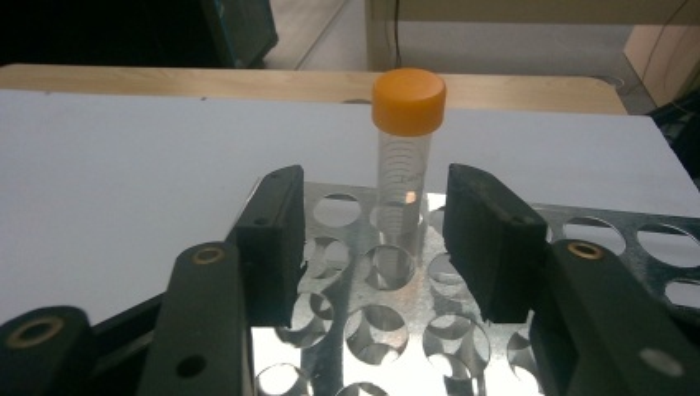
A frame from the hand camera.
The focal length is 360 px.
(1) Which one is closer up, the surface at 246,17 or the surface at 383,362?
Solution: surface at 383,362
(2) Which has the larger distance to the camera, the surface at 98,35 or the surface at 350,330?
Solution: surface at 98,35
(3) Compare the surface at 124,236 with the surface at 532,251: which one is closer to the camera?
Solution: surface at 532,251
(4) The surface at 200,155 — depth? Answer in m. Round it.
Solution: 0.30
